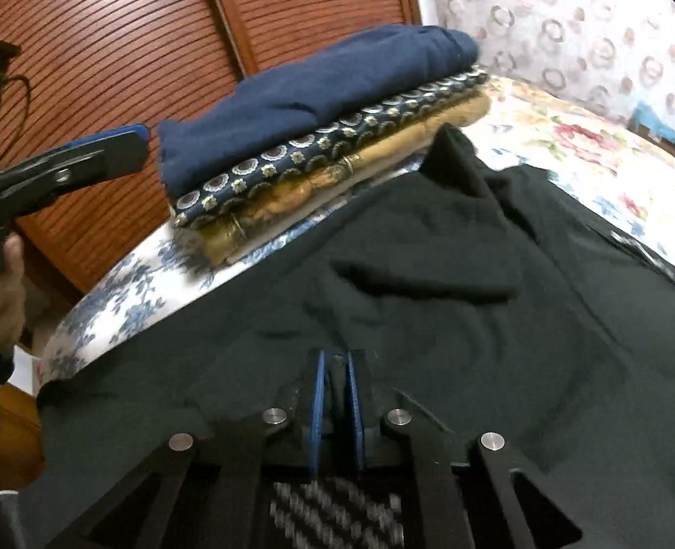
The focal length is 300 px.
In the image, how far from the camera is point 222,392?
14.0 centimetres

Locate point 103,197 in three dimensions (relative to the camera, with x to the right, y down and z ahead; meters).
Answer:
(-0.544, -0.184, 0.539)

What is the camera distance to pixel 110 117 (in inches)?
18.08

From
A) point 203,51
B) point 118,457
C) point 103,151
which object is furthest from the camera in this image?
point 203,51

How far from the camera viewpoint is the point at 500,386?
0.12 m

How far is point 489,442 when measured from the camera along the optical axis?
0.06 meters

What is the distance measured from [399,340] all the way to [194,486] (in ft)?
0.37

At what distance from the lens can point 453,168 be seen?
0.626 feet

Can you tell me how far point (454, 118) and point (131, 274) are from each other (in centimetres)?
32.0

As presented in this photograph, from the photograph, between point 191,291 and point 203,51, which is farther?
point 203,51

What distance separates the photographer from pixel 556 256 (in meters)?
0.15

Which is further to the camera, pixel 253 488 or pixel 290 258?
pixel 290 258

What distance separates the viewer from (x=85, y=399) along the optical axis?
0.15 m

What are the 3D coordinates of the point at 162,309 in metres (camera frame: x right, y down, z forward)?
(-0.128, 0.025, 0.195)

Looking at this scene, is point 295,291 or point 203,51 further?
point 203,51

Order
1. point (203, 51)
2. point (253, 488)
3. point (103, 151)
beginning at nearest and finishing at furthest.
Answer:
point (253, 488)
point (103, 151)
point (203, 51)

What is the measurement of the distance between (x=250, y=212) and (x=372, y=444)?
15.8 centimetres

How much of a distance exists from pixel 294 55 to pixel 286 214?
733mm

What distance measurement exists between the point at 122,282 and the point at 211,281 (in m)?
0.11

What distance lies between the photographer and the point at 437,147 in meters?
0.20

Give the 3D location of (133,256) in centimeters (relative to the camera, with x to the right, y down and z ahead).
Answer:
(-19.8, -1.8, 24.8)

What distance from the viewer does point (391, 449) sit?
6.5 cm

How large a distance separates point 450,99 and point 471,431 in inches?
9.37
